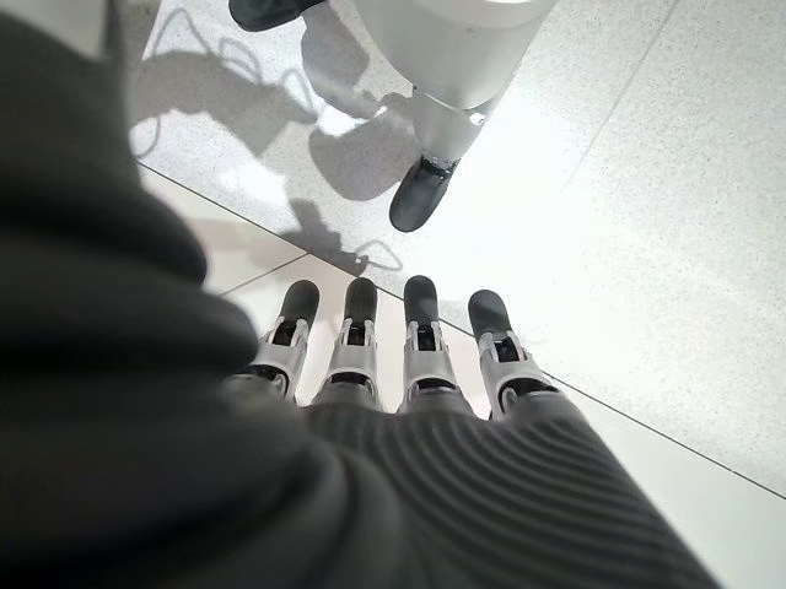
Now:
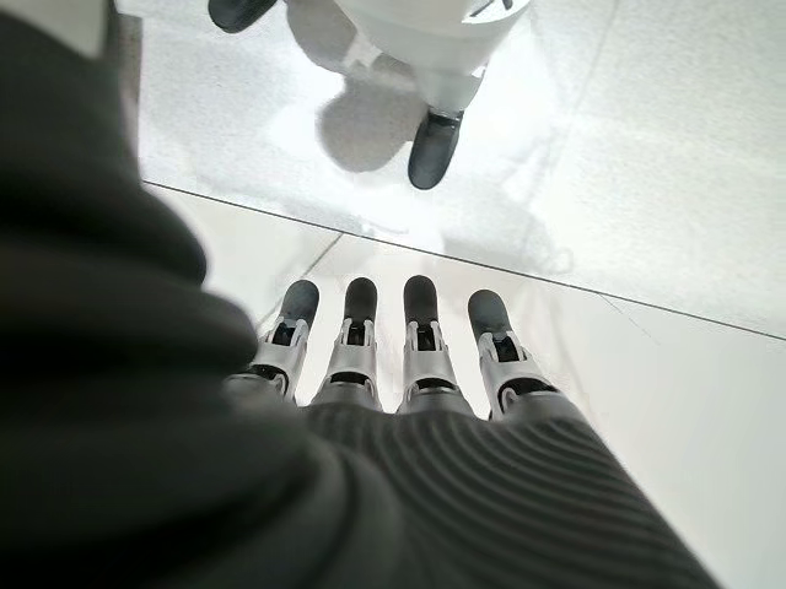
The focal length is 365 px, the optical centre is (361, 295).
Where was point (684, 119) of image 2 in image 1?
[660, 226]
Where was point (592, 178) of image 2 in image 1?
[564, 261]
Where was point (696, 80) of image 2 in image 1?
[677, 191]
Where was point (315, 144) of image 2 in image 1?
[304, 162]
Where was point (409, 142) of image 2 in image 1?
[397, 182]
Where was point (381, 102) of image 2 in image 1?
[379, 137]
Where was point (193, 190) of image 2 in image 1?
[167, 174]
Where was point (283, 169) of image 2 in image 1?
[266, 177]
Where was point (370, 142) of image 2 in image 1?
[359, 173]
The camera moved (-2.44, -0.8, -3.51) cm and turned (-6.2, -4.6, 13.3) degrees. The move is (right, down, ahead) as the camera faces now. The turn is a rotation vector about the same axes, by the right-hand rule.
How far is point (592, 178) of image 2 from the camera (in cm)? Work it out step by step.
Match in image 1: (564, 261)
Lens distortion: small
Without the rotation = (564, 261) rotated by (6.2, 4.6, -13.3) degrees = (590, 165)
Disparity in y = 165 - 178 = -13 px
Pixels from centre = 165 - 295 = -130 px
Depth = (focal length × move down - pixels from centre × move ahead) / disparity = (365 × (-0.8) - (-130) × (-3.51)) / (-13) = (-292 - 456.3) / (-13) = -748.3 / (-13) = 57.6 cm
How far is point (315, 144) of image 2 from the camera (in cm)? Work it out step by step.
Match in image 1: (304, 162)
Lens distortion: small
Without the rotation = (304, 162) rotated by (6.2, 4.6, -13.3) degrees = (297, 132)
Disparity in x = 297 - 315 = -18 px
Pixels from centre = 297 - 361 = -64 px
Depth = (focal length × move right - pixels from centre × move ahead) / disparity = (365 × (-2.44) - (-64) × (-3.51)) / (-18) = (-890.6 - 224.64) / (-18) = -1115.24 / (-18) = 62.0 cm
